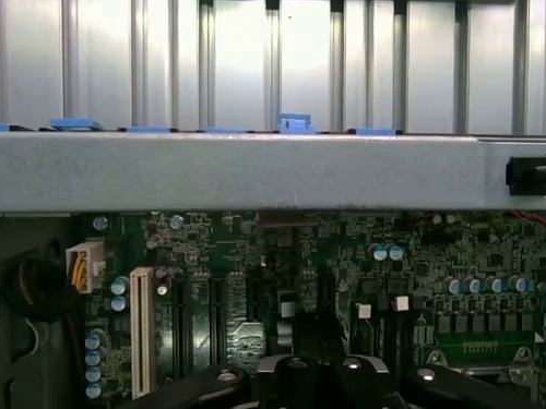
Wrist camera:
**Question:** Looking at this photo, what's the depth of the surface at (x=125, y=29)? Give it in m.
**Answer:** Depth: 0.254 meters.

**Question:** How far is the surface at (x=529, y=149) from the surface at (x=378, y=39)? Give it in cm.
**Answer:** About 18.7 centimeters, straight-line.

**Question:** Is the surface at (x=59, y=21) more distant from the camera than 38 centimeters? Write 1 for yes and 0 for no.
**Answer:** 0

